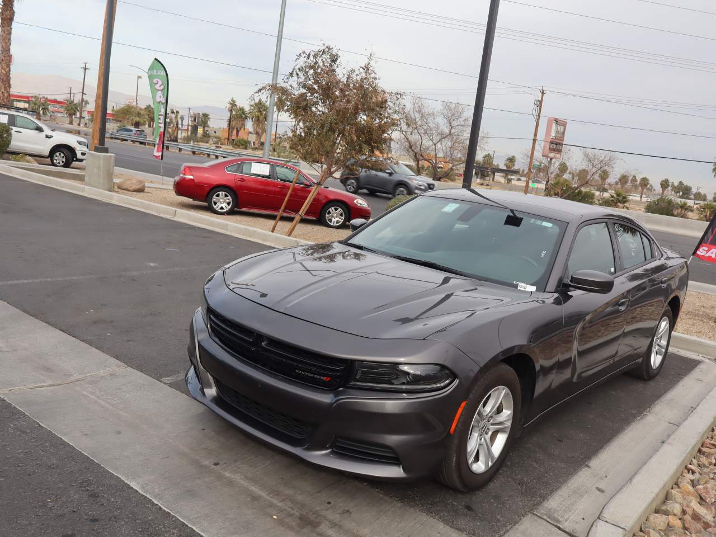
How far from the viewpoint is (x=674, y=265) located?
19.4 ft

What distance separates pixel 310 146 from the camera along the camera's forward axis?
39.4ft

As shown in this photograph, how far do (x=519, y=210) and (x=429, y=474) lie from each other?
7.58 ft

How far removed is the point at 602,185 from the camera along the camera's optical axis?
54812 mm

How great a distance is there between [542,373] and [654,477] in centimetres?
94

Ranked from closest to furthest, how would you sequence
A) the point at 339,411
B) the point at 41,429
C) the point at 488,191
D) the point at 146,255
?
1. the point at 339,411
2. the point at 41,429
3. the point at 488,191
4. the point at 146,255

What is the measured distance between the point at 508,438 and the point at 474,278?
1057 mm

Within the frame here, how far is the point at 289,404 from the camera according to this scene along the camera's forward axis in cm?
304

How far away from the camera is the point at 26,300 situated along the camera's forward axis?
19.5 feet

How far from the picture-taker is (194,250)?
369 inches

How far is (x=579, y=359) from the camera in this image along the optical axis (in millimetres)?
4156

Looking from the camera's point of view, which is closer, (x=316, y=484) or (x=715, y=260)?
(x=316, y=484)

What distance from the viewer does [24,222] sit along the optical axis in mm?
9727

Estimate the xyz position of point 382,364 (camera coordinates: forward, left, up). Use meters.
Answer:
(2.99, -0.12, -0.46)

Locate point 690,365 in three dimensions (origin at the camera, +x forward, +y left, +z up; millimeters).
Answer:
(6676, -3570, -1042)

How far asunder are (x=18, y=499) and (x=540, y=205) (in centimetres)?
387

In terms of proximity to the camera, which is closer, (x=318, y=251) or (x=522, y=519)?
(x=522, y=519)

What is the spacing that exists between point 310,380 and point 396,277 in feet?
3.43

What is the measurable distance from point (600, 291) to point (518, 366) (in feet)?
2.87

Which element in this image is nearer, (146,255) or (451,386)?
(451,386)

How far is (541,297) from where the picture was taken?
3.91m

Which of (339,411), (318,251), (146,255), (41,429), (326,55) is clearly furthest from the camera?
(326,55)

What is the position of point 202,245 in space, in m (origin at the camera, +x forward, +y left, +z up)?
(9.93, 2.48, 0.37)
